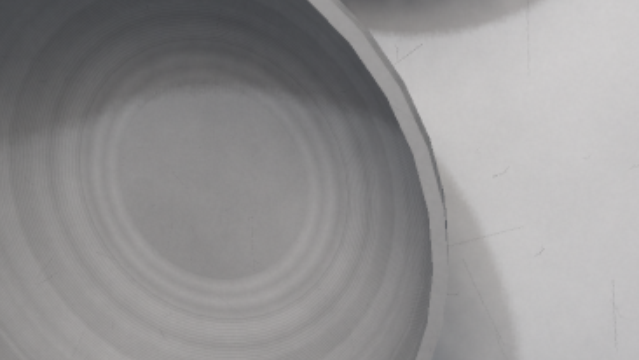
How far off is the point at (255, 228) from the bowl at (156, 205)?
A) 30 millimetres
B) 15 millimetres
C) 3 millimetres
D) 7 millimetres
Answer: A)
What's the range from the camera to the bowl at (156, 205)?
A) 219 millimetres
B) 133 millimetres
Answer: A)
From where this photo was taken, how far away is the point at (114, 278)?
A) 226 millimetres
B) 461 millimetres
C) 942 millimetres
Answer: A)
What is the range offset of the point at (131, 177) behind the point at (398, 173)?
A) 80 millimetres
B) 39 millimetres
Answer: B)
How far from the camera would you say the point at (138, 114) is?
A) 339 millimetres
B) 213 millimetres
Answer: B)
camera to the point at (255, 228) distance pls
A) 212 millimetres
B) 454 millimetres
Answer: A)
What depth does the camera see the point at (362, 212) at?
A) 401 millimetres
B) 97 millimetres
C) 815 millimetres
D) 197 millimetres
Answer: D)
